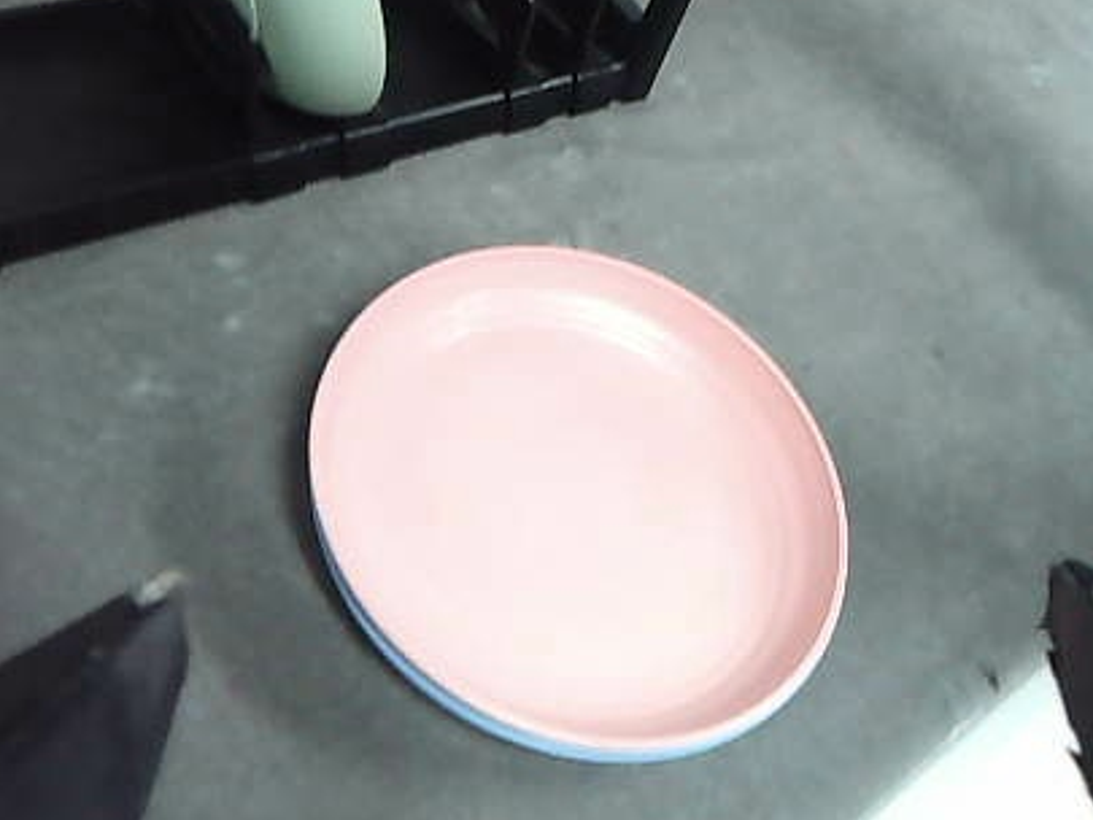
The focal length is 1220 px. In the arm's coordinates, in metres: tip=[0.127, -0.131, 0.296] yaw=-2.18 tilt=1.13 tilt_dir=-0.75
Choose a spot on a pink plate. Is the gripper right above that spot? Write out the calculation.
Pink plate: at (573, 486)
Where the gripper would land: below the picture
Gap right in the picture ~ 0.061 m
Gap up in the picture ~ 0.207 m
Picture right, in the arm's axes = (cos(yaw), sin(yaw)) = (cos(-2.18), sin(-2.18)) = (-0.572, -0.820)
Picture up, in the arm's axes = (-sin(yaw), cos(yaw)) = (0.820, -0.572)
Move = gap right * picture right + gap up * picture up = 0.061 * (-0.572, -0.820) + 0.207 * (0.820, -0.572) = (0.135, -0.168) m
New position = tip + move = (0.127, -0.131) + (0.135, -0.168) = (0.262, -0.299) m
Distance to move = sqrt(0.135**2 + (-0.168)**2) = 0.216 m
Lined up (within 0.02 m)? 0.216 >= 0.02, so no
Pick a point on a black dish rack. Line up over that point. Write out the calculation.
Black dish rack: at (4, 149)
Where the gripper would land: below the picture
Gap right in the picture ~ -0.174 m
Gap up in the picture ~ 0.310 m
Picture right, in the arm's axes = (cos(yaw), sin(yaw)) = (cos(-2.18), sin(-2.18)) = (-0.572, -0.820)
Picture up, in the arm's axes = (-sin(yaw), cos(yaw)) = (0.820, -0.572)
Move = gap right * picture right + gap up * picture up = -0.174 * (-0.572, -0.820) + 0.310 * (0.820, -0.572) = (0.354, -0.035) m
New position = tip + move = (0.127, -0.131) + (0.354, -0.035) = (0.481, -0.166) m
Distance to move = sqrt(0.354**2 + (-0.035)**2) = 0.356 m
Already lined up (within 0.02 m)? 0.356 >= 0.02, so no
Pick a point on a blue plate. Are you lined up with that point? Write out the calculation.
Blue plate: at (514, 735)
Where the gripper would land: below the picture
Gap right in the picture ~ 0.040 m
Gap up in the picture ~ 0.100 m
Picture right, in the arm's axes = (cos(yaw), sin(yaw)) = (cos(-2.18), sin(-2.18)) = (-0.572, -0.820)
Picture up, in the arm's axes = (-sin(yaw), cos(yaw)) = (0.820, -0.572)
Move = gap right * picture right + gap up * picture up = 0.040 * (-0.572, -0.820) + 0.100 * (0.820, -0.572) = (0.059, -0.090) m
New position = tip + move = (0.127, -0.131) + (0.059, -0.090) = (0.186, -0.221) m
Distance to move = sqrt(0.059**2 + (-0.090)**2) = 0.108 m
Lined up (within 0.02 m)? 0.108 >= 0.02, so no
